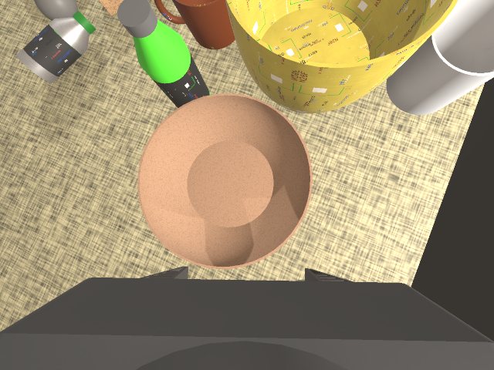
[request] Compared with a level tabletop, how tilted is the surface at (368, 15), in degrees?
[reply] 71°
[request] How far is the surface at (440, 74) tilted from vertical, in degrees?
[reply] 0°
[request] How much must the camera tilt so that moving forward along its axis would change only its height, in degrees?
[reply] 9°
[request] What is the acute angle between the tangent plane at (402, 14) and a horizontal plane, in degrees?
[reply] 80°
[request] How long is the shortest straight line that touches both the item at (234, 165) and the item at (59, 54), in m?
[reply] 0.22 m
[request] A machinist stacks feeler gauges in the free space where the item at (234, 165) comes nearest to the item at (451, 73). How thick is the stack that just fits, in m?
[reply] 0.15 m
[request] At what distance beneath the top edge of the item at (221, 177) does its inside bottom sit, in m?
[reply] 0.06 m
